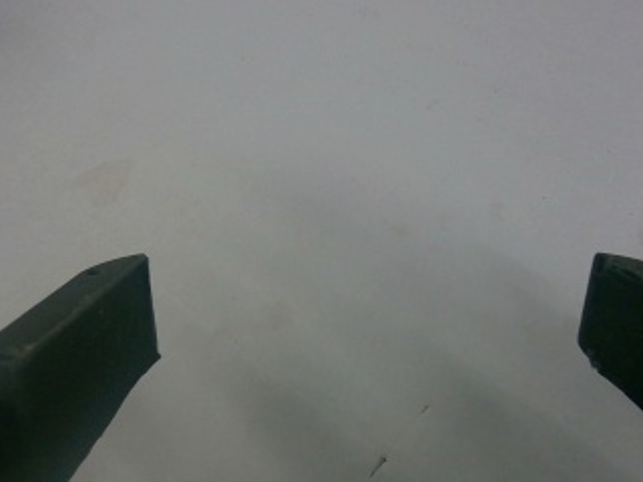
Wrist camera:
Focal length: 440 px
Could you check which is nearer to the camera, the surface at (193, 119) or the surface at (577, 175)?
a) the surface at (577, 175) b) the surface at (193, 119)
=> a)
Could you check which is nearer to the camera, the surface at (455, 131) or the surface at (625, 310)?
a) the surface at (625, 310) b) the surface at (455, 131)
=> a)
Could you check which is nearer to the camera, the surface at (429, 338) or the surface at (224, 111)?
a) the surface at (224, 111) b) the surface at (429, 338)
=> b)
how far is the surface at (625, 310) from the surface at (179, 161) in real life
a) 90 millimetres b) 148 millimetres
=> b)
